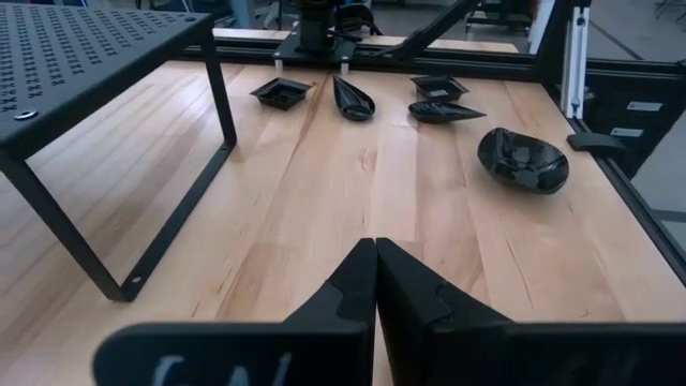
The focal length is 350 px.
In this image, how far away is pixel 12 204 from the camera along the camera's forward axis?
1.048ft

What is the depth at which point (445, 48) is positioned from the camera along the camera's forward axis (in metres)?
0.585

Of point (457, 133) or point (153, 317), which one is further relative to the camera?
point (457, 133)

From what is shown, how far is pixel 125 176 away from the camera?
35.3cm

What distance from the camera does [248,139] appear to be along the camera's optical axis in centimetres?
40.7

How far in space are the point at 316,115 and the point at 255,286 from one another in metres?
0.261

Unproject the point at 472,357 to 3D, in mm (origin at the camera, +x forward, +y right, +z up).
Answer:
(44, 16, -21)

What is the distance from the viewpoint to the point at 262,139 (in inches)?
16.03

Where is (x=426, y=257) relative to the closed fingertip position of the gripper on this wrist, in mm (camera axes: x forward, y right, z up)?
(169, 54, -31)

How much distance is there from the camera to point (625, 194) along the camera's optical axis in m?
0.340

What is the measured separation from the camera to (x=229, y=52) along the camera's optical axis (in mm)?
580

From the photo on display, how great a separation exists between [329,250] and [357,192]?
0.076m

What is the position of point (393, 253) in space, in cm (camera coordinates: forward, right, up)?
(9.1, 1.3, -1.5)

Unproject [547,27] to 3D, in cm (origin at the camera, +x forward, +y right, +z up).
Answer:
(50.3, 29.5, 24.7)

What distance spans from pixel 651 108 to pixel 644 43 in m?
3.506

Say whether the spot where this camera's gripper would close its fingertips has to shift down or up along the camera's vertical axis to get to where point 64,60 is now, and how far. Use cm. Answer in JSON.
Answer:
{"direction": "up", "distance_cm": 10.7}

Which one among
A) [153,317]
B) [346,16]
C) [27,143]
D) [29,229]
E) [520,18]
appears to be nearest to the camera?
[27,143]

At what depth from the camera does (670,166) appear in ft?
5.618

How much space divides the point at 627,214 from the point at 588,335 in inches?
14.62

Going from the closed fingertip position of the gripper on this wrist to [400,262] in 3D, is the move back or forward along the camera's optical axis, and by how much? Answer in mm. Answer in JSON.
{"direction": "back", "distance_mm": 23}

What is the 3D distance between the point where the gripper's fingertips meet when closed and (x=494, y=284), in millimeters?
188

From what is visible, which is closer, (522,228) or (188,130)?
(522,228)

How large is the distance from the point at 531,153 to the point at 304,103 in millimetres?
288

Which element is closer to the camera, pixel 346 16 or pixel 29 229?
pixel 29 229

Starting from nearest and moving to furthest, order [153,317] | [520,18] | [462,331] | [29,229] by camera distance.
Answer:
1. [462,331]
2. [153,317]
3. [29,229]
4. [520,18]

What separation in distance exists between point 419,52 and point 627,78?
31.1 centimetres

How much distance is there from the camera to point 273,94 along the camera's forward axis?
0.478 m
